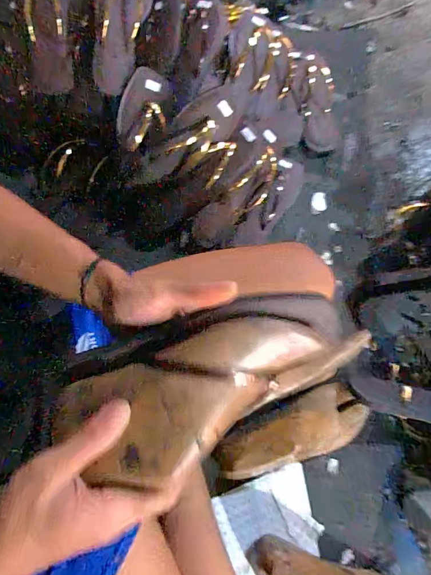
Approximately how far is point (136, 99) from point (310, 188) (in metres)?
0.359

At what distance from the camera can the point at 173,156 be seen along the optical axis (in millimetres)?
584

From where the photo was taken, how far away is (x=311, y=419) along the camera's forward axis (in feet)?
1.789

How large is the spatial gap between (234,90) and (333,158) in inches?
9.43

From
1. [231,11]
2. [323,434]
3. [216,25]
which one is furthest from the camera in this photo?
[231,11]

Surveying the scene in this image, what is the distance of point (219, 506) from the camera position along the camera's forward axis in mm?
568

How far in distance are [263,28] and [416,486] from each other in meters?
0.778

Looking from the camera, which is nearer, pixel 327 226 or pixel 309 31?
pixel 327 226

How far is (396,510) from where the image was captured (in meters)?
0.591

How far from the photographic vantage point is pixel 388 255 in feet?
2.158

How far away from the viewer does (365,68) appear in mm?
770

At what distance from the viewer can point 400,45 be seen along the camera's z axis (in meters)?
0.791

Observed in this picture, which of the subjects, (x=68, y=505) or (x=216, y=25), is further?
(x=216, y=25)

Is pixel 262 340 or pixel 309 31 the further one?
pixel 309 31

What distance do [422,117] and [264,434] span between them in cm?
70.4

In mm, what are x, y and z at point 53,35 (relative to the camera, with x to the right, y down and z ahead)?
(-282, -438, 555)

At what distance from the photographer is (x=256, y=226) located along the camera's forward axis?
66.0cm

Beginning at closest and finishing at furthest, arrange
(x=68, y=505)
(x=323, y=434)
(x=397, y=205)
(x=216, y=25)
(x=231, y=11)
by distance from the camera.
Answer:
1. (x=68, y=505)
2. (x=323, y=434)
3. (x=216, y=25)
4. (x=397, y=205)
5. (x=231, y=11)

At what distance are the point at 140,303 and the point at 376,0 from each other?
1.007 m

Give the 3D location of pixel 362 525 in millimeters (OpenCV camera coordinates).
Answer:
(206, 332, 584)

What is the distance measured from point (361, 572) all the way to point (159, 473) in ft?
1.410

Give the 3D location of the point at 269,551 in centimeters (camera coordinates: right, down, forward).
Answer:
(6.5, 33.7, 52.9)

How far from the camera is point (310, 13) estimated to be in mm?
818
